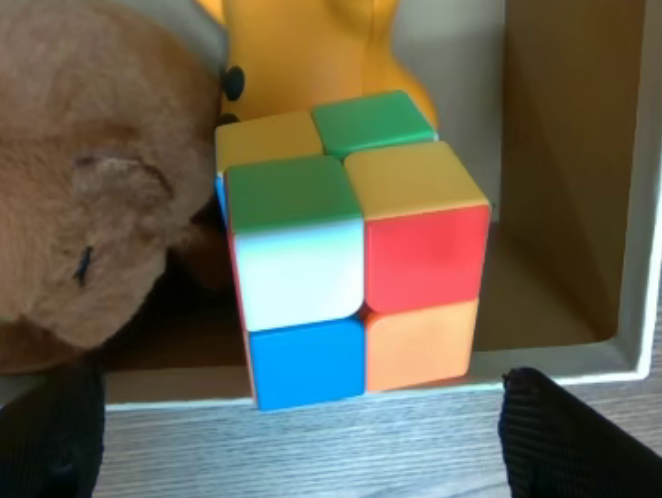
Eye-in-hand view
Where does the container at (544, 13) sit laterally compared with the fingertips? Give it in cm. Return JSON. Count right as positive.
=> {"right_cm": 7.2}
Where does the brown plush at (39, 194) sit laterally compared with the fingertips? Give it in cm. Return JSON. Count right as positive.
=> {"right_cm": -5.6}
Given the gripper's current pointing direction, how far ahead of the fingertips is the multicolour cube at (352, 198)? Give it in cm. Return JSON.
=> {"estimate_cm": 3.0}
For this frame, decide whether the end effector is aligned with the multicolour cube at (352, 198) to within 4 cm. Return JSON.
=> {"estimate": true}
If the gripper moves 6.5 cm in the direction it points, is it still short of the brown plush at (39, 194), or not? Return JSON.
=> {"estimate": false}
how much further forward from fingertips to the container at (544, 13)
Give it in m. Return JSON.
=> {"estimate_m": 0.112}
